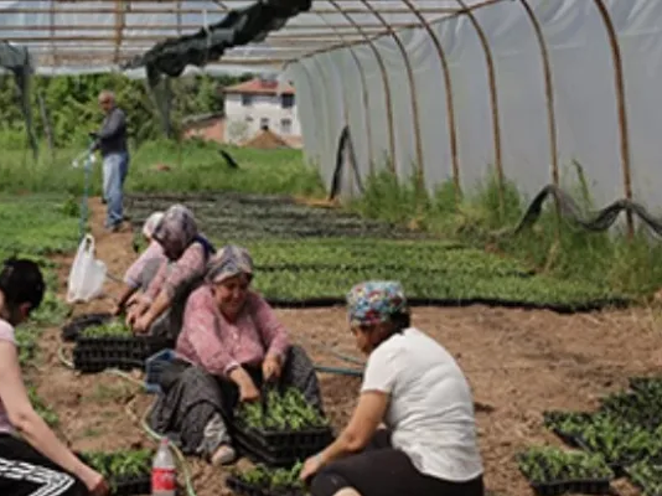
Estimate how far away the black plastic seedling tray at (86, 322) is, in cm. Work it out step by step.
Edge pixels: (62, 340), (109, 312)
Physical size: about 38.0 cm
Size in the image = sqrt((109 - 62)^2 + (340 - 312)^2) = 55 px
Focal length: about 1220 px
Distance from the camera = focal length * physical size / size in the image = 1220 * 38.0 / 55 = 842.9 cm
